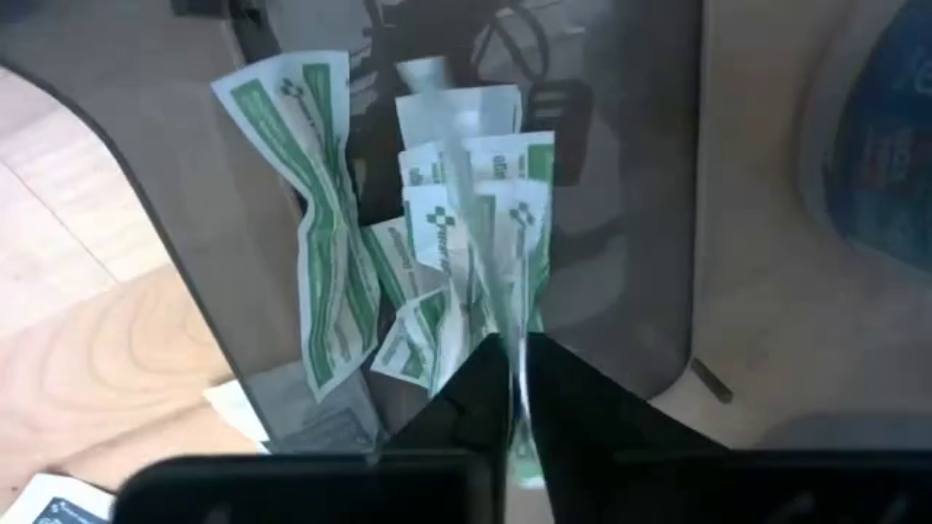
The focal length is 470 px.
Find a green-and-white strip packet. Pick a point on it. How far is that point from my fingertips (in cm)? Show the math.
Where the fingertips would meet: at (513, 349), depth ≈ 11.0 cm
Green-and-white strip packet: at (283, 96), depth ≈ 10.9 cm
Forward = object depth - fingertip depth = 10.9 - 11.0 = -0.1 cm
Right of the fingertips ≈ -5.3 cm
Down from the fingertips ≈ -5.9 cm
Distance = √(forward² + right² + down²) = √((-0.1)² + (-5.3)² + (-5.9)²) = 7.9 cm
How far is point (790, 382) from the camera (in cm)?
19.3
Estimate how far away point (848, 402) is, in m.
0.20
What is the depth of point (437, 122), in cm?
11.2
